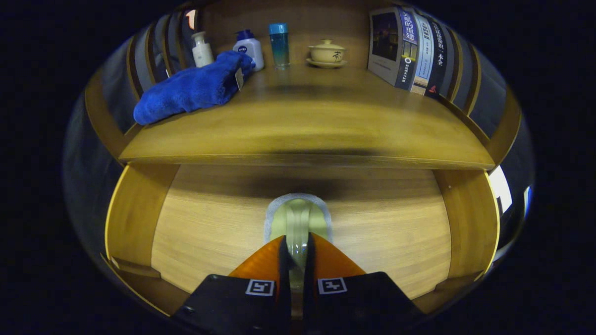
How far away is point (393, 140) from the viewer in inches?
5.41

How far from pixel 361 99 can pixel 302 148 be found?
0.138m

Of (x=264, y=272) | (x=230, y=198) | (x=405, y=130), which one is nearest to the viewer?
(x=264, y=272)

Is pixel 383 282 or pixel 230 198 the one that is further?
pixel 230 198

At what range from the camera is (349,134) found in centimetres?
14.6

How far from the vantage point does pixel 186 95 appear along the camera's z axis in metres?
0.156

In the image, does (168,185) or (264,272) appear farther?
(168,185)

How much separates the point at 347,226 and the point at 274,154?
5.53 inches

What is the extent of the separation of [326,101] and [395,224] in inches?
8.41

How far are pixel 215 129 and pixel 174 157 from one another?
0.061m

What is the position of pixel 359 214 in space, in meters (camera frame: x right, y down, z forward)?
(0.083, 0.072, 0.199)

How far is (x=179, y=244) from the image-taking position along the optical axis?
0.573 feet

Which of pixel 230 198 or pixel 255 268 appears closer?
pixel 255 268

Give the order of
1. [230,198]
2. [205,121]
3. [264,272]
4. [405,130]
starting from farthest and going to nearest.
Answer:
[230,198] → [205,121] → [405,130] → [264,272]

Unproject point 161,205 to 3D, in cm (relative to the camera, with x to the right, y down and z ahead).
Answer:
(-25.6, 7.8, 21.5)

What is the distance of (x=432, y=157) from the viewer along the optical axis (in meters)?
0.120

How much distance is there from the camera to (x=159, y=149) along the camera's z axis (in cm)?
15.3

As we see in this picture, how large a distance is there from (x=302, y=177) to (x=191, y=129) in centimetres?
17.6

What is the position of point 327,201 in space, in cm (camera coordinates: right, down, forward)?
(4.0, 5.4, 21.5)

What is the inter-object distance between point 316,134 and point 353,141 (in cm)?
3.5

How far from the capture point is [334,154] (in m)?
0.129

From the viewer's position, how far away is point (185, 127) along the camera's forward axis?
17.5 cm

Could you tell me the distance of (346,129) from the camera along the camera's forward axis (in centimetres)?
15.2
